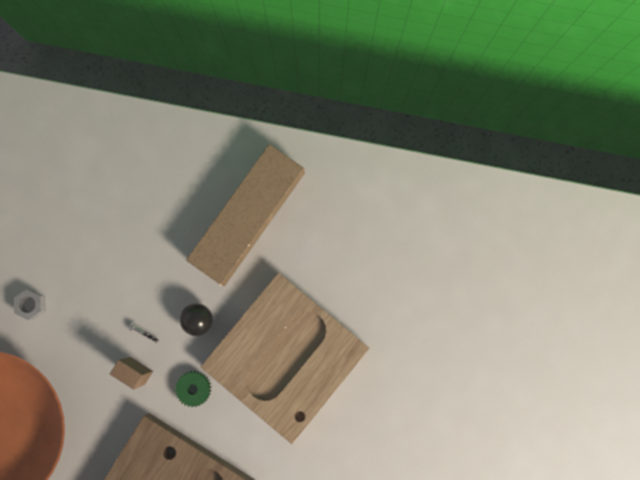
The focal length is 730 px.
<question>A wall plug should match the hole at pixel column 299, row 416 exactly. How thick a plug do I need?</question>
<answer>13 mm</answer>
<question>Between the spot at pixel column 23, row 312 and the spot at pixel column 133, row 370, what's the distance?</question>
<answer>164 mm</answer>
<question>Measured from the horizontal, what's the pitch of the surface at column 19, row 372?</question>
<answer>41°</answer>
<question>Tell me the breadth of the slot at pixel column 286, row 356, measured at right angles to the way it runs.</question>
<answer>46 mm</answer>
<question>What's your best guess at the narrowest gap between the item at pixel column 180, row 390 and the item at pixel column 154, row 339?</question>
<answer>50 mm</answer>
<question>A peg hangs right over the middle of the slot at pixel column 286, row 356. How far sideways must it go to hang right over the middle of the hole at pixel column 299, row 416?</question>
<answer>73 mm</answer>
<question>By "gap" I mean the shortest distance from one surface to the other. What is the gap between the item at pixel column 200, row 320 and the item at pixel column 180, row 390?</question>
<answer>43 mm</answer>
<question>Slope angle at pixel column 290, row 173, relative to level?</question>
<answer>1°</answer>
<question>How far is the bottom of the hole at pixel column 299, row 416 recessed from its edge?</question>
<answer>10 mm</answer>
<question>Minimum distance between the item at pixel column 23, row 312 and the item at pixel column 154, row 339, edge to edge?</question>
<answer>105 mm</answer>
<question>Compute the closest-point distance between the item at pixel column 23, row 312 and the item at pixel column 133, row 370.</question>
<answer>119 mm</answer>
